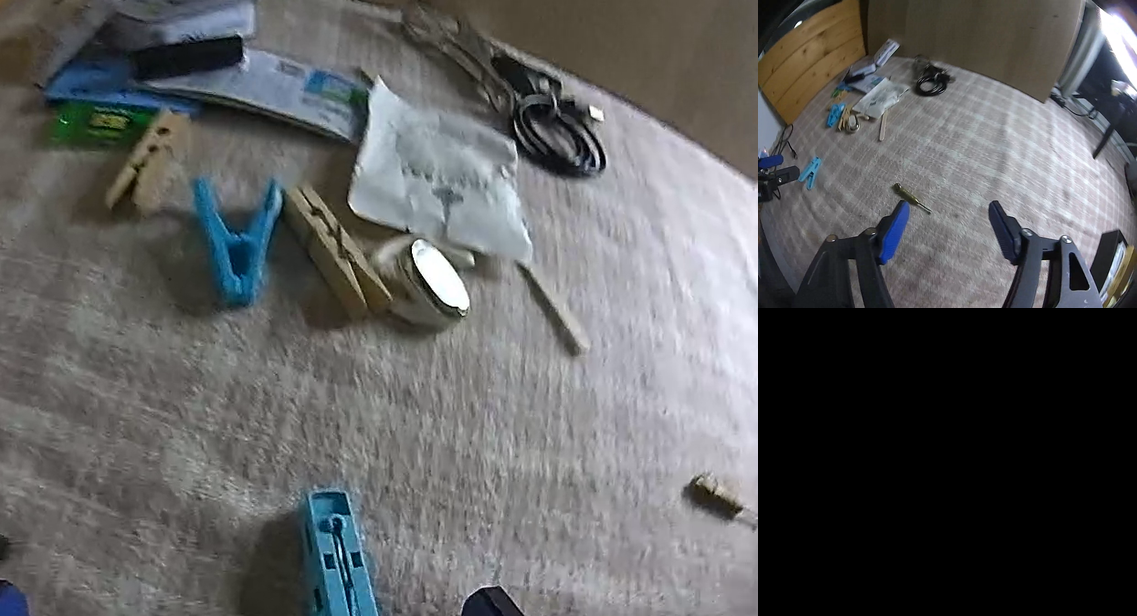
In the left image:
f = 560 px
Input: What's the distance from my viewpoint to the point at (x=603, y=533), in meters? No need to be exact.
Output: 0.18
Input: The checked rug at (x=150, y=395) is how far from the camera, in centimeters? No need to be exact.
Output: 16
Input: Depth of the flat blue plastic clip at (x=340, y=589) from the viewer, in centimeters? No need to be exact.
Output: 12
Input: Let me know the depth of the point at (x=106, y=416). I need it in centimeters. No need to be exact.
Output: 15
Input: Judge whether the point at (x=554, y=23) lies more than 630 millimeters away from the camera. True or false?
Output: False
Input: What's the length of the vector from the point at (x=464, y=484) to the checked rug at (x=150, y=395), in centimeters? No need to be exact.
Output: 10
